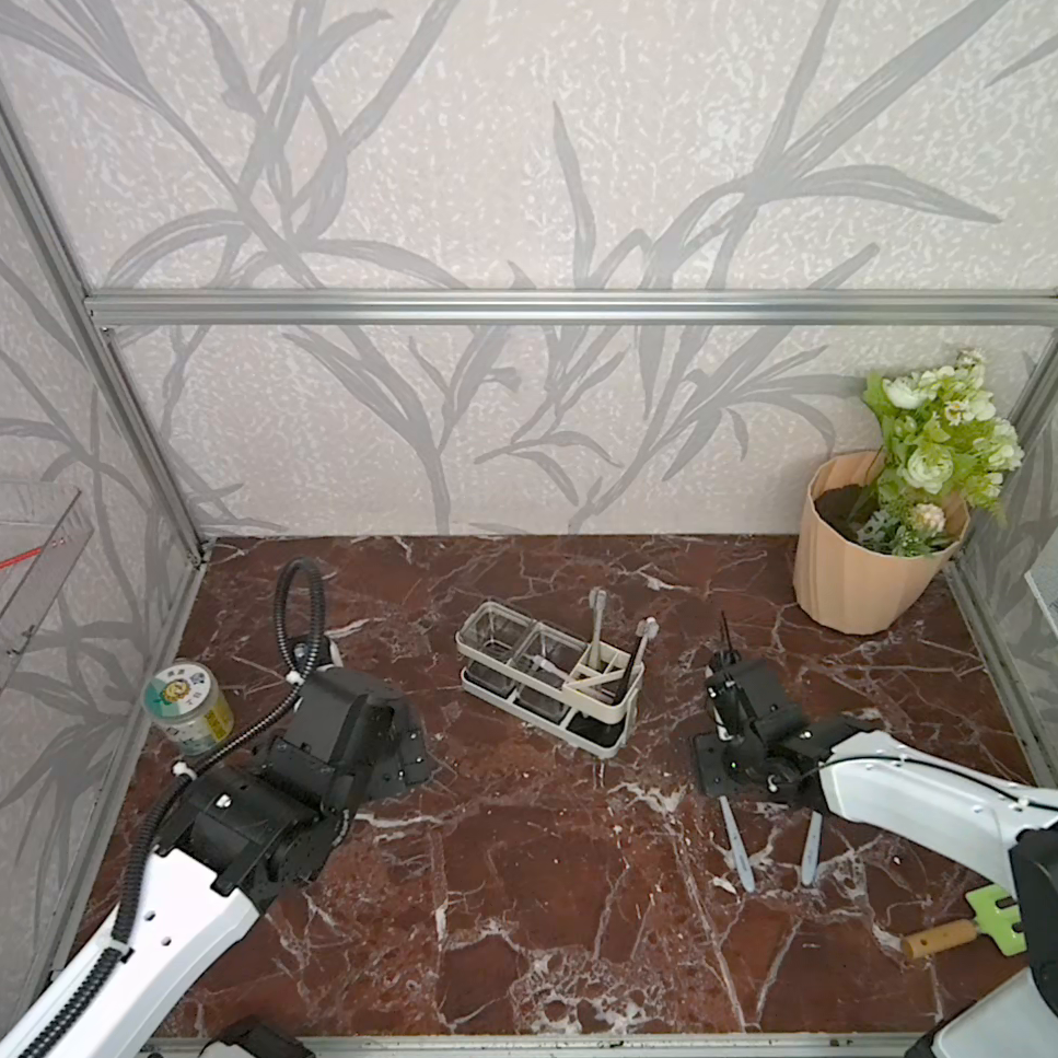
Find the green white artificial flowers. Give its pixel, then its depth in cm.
(949, 457), 93.4 cm
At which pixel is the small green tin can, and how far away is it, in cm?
(185, 702), 95.1 cm
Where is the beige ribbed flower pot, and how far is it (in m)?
(845, 582), 1.025 m
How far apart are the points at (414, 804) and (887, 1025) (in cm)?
55.2
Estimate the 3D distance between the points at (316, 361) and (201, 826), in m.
0.72
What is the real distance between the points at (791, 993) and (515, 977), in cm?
28.4
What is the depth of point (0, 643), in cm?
66.3
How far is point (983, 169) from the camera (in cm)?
86.7
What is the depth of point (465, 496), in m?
1.21
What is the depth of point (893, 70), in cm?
79.9
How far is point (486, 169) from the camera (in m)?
0.86
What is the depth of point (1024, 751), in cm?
101.9
